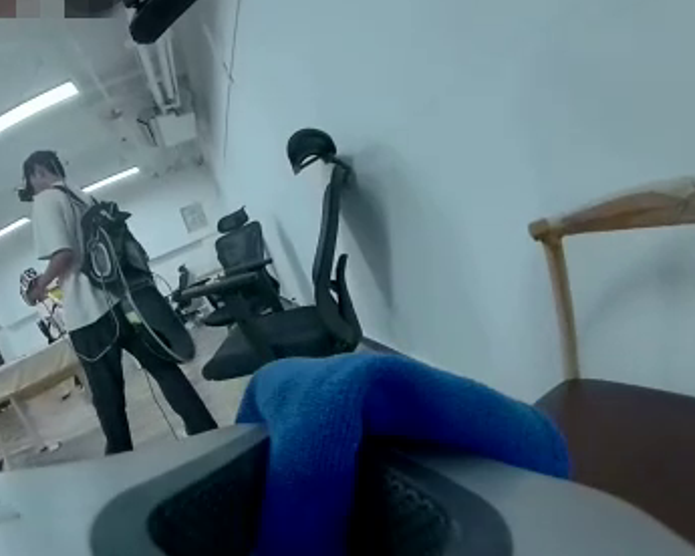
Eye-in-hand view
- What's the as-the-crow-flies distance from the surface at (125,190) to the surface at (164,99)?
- My estimate is 214.8 cm.
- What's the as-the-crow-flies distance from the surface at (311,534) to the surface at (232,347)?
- My estimate is 108.0 cm.
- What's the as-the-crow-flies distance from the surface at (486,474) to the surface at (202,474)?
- My estimate is 7.2 cm.
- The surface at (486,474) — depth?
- 6.9 cm or so.
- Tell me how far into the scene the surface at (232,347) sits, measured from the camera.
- It's 105.6 cm away.
